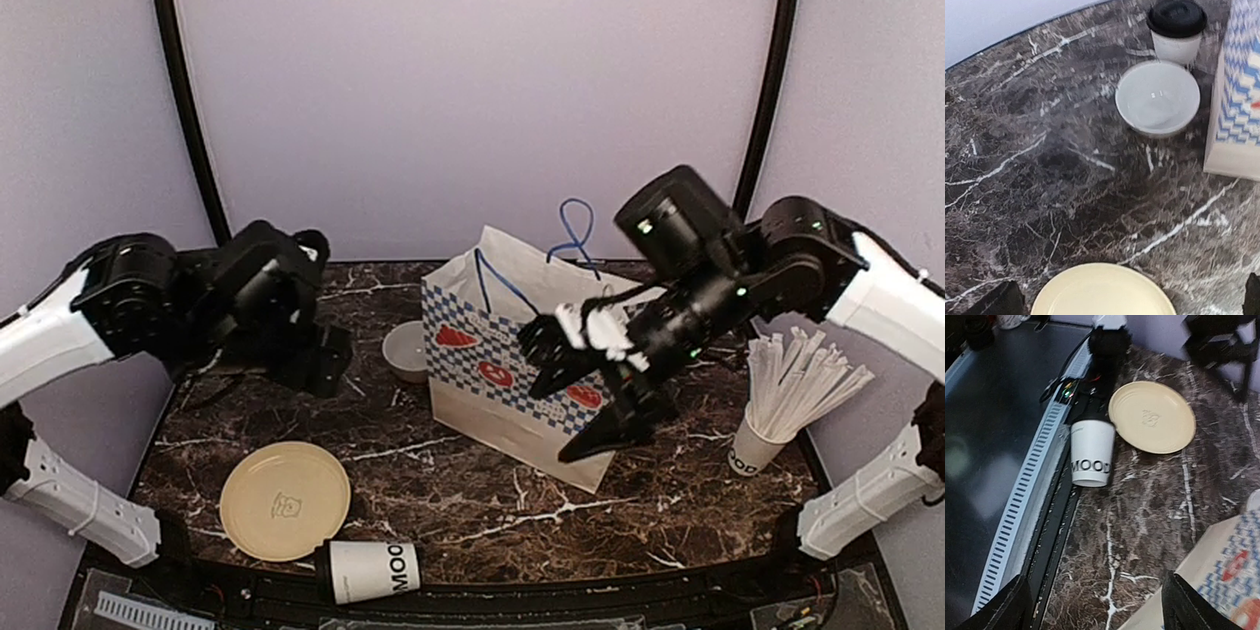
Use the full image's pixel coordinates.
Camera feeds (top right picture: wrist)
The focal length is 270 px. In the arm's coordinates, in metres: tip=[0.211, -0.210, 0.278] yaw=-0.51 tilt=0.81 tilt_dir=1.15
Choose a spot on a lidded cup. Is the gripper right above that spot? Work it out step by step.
Lidded cup: at (1177, 29)
Spot straight below the gripper: (1151, 270)
Error right in the image ≈ 0.052 m
Error up in the image ≈ 0.298 m
Image right, in the arm's axes = (cos(yaw), sin(yaw)) = (cos(-0.51), sin(-0.51)) = (0.873, -0.488)
Image up, in the arm's axes = (-sin(yaw), cos(yaw)) = (0.488, 0.873)
Move = error right * image right + error up * image up = 0.052 * (0.873, -0.488) + 0.298 * (0.488, 0.873) = (0.191, 0.235) m
Goal = tip + move = (0.211, -0.210) + (0.191, 0.235) = (0.402, 0.025) m
Distance to move = sqrt(0.191^2 + 0.235^2) = 0.303 m
Lined up (within 0.02 m)? 0.303 >= 0.02, so no
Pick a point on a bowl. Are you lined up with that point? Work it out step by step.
Bowl: at (1157, 98)
Spot straight below the gripper: (1151, 270)
Error right in the image ≈ 0.020 m
Error up in the image ≈ 0.252 m
Image right, in the arm's axes = (cos(yaw), sin(yaw)) = (cos(-0.51), sin(-0.51)) = (0.873, -0.488)
Image up, in the arm's axes = (-sin(yaw), cos(yaw)) = (0.488, 0.873)
Move = error right * image right + error up * image up = 0.020 * (0.873, -0.488) + 0.252 * (0.488, 0.873) = (0.140, 0.210) m
Goal = tip + move = (0.211, -0.210) + (0.140, 0.210) = (0.351, 0.000) m
Distance to move = sqrt(0.140^2 + 0.210^2) = 0.252 m
Lined up (within 0.02 m)? 0.252 >= 0.02, so no
